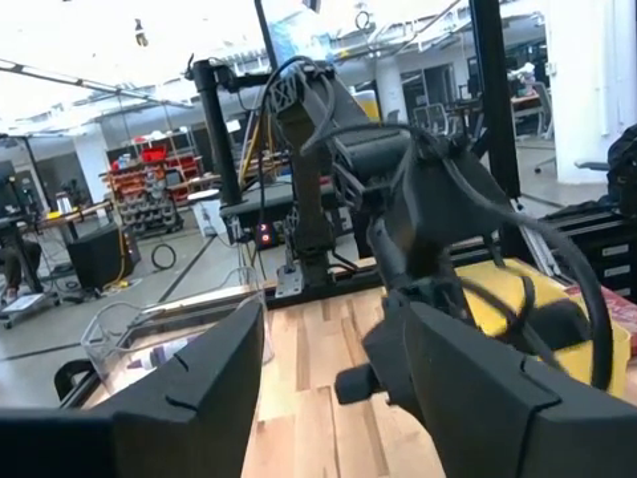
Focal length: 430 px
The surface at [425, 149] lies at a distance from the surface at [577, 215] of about 28.9 inches.
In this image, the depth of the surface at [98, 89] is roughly 180.3 inches.
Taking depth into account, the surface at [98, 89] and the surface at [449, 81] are 146.8 inches apart.
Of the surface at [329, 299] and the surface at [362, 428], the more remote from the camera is the surface at [329, 299].
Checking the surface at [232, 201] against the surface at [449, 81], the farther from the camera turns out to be the surface at [449, 81].
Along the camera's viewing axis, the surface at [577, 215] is 34.3 inches out.
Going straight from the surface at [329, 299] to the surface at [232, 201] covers 19.8 inches.
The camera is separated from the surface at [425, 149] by 11.2 inches.
